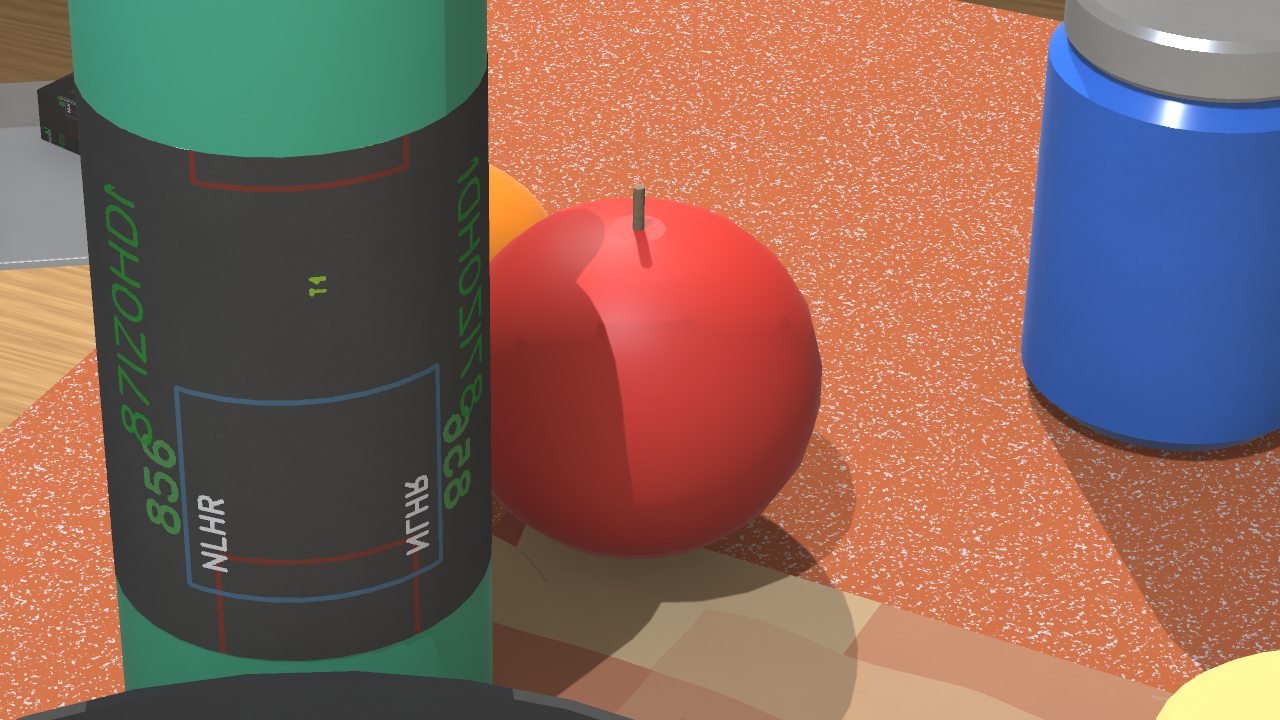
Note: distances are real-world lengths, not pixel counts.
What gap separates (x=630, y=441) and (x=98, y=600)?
0.126 m

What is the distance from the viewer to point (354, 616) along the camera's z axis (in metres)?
0.632

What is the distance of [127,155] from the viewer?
586mm

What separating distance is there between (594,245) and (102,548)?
133mm

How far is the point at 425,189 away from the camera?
0.593m

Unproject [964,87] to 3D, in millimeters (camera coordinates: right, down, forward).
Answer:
(92, -77, 934)

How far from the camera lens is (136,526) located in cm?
63.4

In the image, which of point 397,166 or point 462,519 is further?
point 462,519

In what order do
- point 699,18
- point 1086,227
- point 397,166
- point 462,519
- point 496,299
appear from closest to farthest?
point 397,166 → point 462,519 → point 496,299 → point 1086,227 → point 699,18

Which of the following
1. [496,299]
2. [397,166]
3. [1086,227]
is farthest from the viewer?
[1086,227]

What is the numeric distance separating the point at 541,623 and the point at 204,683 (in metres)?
0.111

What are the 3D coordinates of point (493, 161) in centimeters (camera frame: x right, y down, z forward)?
(-4.0, -5.4, 89.3)

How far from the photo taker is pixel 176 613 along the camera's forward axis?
0.637 meters

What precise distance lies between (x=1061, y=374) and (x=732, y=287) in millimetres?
113

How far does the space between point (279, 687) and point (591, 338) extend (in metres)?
0.111

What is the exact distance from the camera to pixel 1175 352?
756 millimetres

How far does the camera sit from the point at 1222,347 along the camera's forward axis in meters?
0.756

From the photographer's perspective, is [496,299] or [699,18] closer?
[496,299]

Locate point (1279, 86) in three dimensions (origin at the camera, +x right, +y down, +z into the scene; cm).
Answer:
(14.1, -6.0, 72.5)

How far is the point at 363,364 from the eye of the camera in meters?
0.603

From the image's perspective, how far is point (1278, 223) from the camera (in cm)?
74.1

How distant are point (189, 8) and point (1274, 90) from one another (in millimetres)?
270
